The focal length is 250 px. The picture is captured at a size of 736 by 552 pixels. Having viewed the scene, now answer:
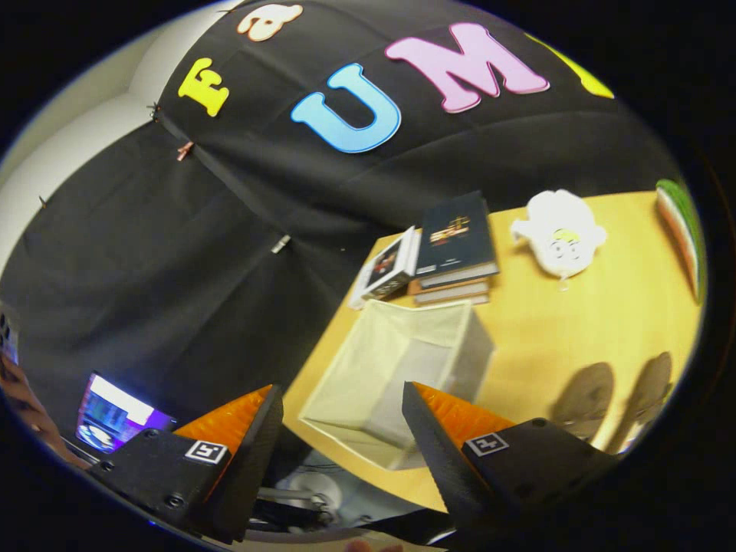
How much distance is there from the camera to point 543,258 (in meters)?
0.39

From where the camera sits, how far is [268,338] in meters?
1.02

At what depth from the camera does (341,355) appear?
39.9 centimetres

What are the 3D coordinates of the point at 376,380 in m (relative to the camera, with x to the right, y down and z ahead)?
(0.020, 0.234, 0.453)

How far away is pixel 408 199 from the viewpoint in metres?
0.84

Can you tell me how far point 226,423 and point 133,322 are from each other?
1.04m

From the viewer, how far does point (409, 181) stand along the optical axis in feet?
2.57

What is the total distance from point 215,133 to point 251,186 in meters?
0.38

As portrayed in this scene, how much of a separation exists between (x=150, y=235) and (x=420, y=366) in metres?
1.16

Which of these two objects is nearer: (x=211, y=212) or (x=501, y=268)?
(x=501, y=268)

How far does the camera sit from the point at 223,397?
81.2 cm

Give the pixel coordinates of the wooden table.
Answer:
[603, 323]

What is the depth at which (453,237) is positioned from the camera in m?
0.51

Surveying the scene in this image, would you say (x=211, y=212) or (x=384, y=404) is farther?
(x=211, y=212)

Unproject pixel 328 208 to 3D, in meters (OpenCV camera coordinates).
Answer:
(-0.160, -0.324, 1.012)

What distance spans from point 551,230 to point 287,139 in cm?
90.6

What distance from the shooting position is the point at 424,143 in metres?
0.65

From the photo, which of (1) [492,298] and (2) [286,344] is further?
(2) [286,344]
